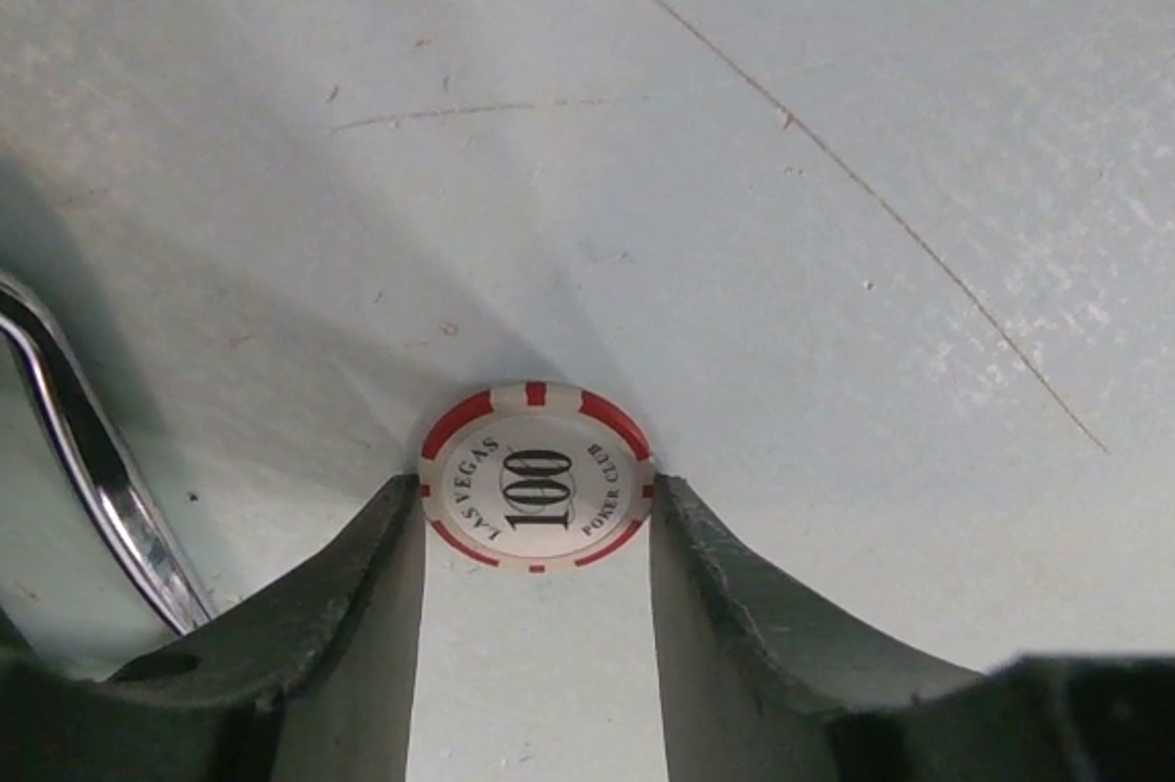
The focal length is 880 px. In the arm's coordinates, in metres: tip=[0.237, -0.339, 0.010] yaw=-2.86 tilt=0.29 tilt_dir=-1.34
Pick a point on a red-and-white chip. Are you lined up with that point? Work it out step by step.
Red-and-white chip: pixel (535, 463)
Where the gripper would land: (542, 489)
Error right in the image ≈ 0.000 m
Error up in the image ≈ 0.006 m
Image right, in the arm's axes = (cos(yaw), sin(yaw)) = (cos(-2.86), sin(-2.86)) = (-0.961, -0.278)
Image up, in the arm's axes = (-sin(yaw), cos(yaw)) = (0.278, -0.961)
Move = error right × image right + error up × image up = 0.000 × (-0.961, -0.278) + 0.006 × (0.278, -0.961) = (0.002, -0.006) m
Target = tip + move = (0.237, -0.339) + (0.002, -0.006) = (0.239, -0.345) m
Length of the move = √(0.002² + (-0.006)²) = 0.006 m
Lined up (within 0.02 m)? 0.006 < 0.02, so yes
